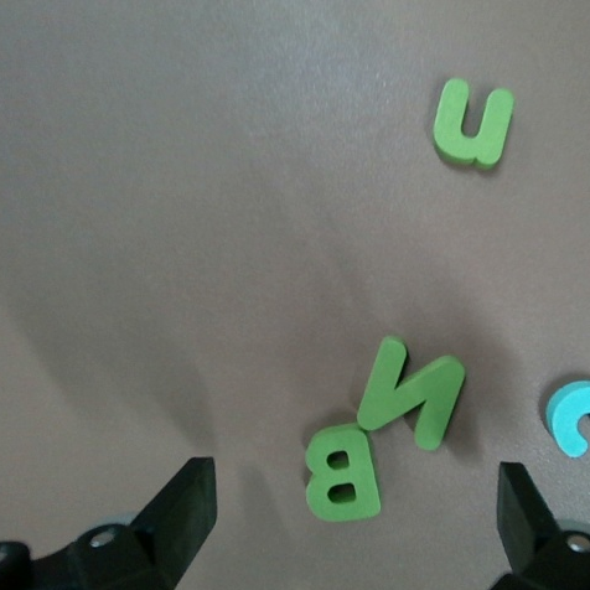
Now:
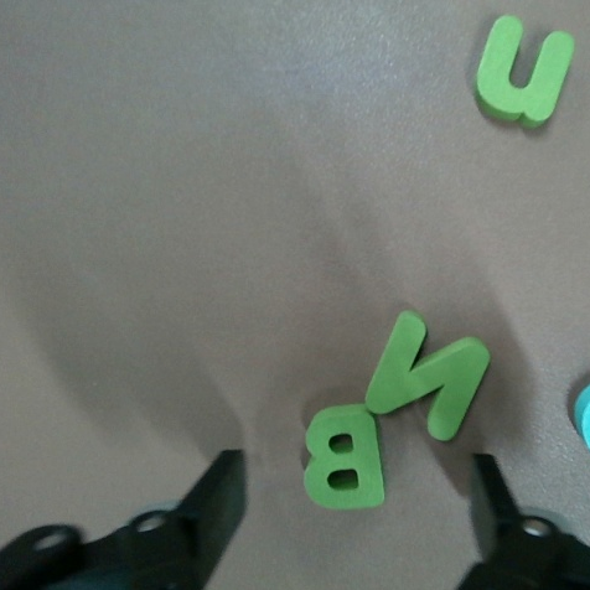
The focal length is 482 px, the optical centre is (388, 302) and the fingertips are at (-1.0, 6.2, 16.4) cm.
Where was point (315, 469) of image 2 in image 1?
[316, 485]
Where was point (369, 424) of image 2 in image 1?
[363, 441]
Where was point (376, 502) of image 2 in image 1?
[373, 513]
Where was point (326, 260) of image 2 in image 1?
[314, 296]
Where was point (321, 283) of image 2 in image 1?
[311, 316]
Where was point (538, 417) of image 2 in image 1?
[514, 423]
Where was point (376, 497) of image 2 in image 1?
[373, 508]
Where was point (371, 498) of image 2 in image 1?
[368, 509]
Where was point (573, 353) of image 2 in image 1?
[540, 363]
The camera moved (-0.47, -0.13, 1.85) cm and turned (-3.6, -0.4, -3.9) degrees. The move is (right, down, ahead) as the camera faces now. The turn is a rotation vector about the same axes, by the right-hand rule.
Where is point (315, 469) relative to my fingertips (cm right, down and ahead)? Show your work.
Match in image 1: (316, 485)
Lens distortion: small
Corrected for the turn = (316, 485) rotated by (3.6, 0.4, 3.9) degrees = (310, 446)
Shift in y = 446 - 469 = -23 px
Pixels from centre = 446 - 302 = 144 px
Depth = (focal length * move down - pixels from centre * move ahead) / shift = (482 * (-0.13) - 144 * 1.85) / (-23) = (-62.66 - 266.4) / (-23) = -329.06 / (-23) = 14.3 cm
Right of the camera = (x - centre x) * depth / focal length = (315 - 388) * 14.3 / 482 = -2.2 cm
Down from the camera = (y - centre y) * depth / focal length = (469 - 302) * 14.3 / 482 = 5.0 cm
From the fingertips = (right, down, depth) - fingertips = (-2.2, 5.0, 14.3) - (-1.0, 6.2, 16.4) = (-1.2, -1.2, -2.1) cm
Would the fingertips close on that exact spot? maybe
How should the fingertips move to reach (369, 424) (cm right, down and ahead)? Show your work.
Match in image 1: (363, 441)
Lens distortion: small
Corrected for the turn = (363, 441) rotated by (3.6, 0.4, 3.9) degrees = (359, 407)
Shift in y = 407 - 424 = -17 px
Pixels from centre = 407 - 302 = 105 px
Depth = (focal length * move down - pixels from centre * move ahead) / shift = (482 * (-0.13) - 105 * 1.85) / (-17) = (-62.66 - 194.25) / (-17) = -256.91 / (-17) = 15.1 cm
Right of the camera = (x - centre x) * depth / focal length = (369 - 388) * 15.1 / 482 = -0.6 cm
Down from the camera = (y - centre y) * depth / focal length = (424 - 302) * 15.1 / 482 = 3.8 cm
From the fingertips = (right, down, depth) - fingertips = (-0.6, 3.8, 15.1) - (-1.0, 6.2, 16.4) = (0.4, -2.4, -1.3) cm
Would the fingertips close on that exact spot? no
